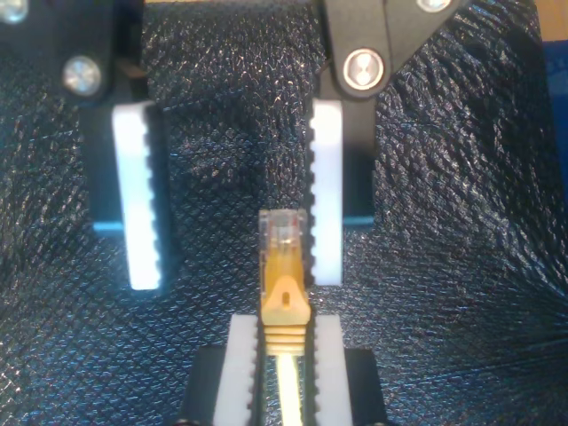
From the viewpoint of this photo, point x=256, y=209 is 0.45 m away.
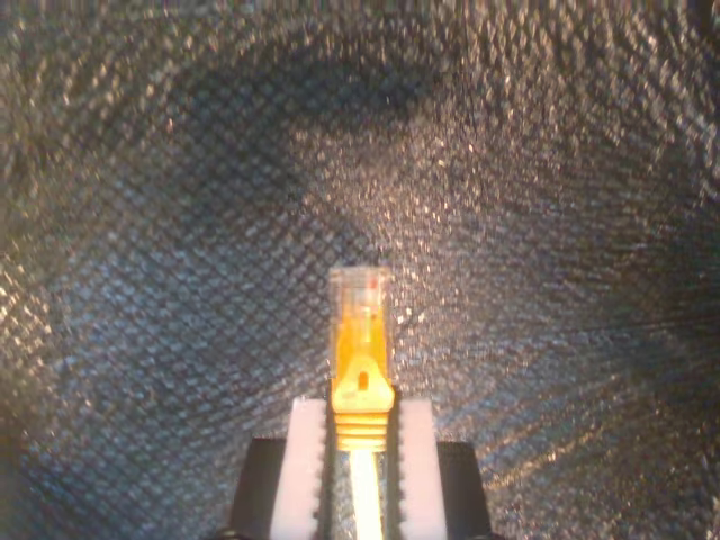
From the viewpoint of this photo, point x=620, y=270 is 0.42 m away.
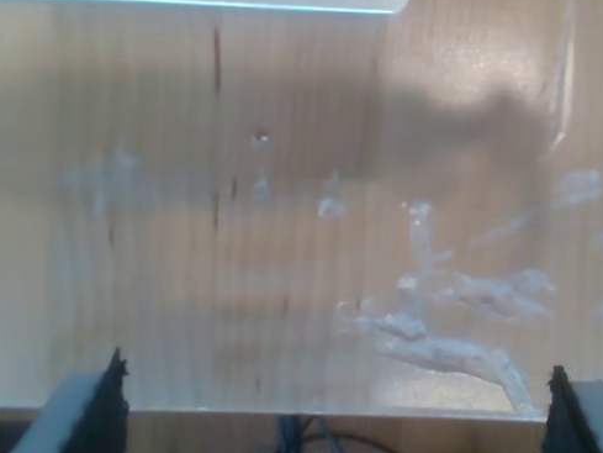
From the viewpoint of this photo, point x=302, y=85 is 0.20 m away.
